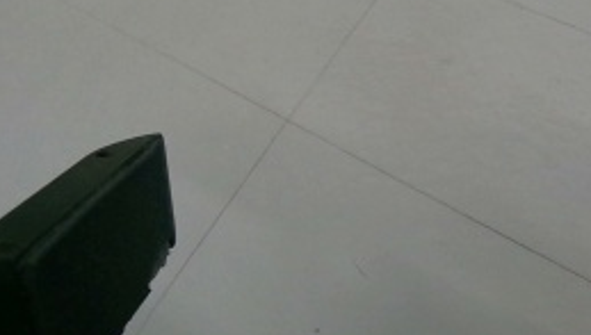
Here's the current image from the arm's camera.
The nearer to the camera, of pixel <33, 12> and pixel <215, 283>, is pixel <215, 283>.
The nearer to the camera, of pixel <206, 151> and pixel <505, 203>, is pixel <505, 203>.
The depth of pixel <509, 60> is 18.7 cm.
Looking through the camera, pixel <525, 124> is about 17.6 cm away.
